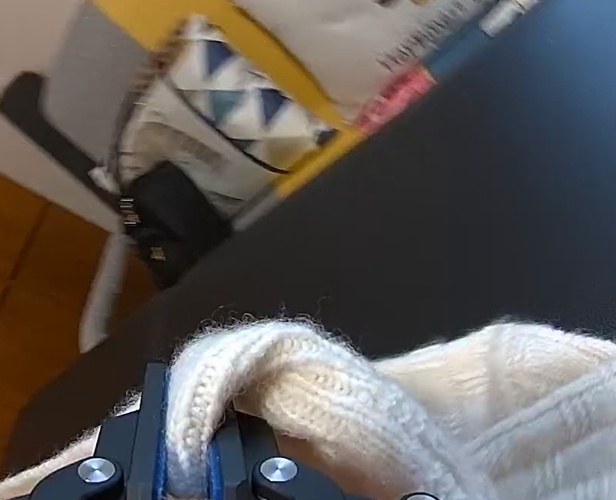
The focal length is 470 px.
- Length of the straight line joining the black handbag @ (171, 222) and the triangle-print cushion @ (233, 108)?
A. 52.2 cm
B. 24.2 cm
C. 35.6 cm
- B. 24.2 cm
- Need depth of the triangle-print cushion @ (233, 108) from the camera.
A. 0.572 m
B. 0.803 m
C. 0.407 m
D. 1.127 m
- B. 0.803 m
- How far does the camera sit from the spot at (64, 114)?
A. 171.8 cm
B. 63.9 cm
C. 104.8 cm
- C. 104.8 cm
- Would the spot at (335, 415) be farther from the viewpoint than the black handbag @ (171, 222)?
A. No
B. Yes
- A. No
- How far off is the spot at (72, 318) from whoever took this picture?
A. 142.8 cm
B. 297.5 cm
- A. 142.8 cm
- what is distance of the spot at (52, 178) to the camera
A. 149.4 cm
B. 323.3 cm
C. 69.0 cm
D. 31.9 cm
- A. 149.4 cm
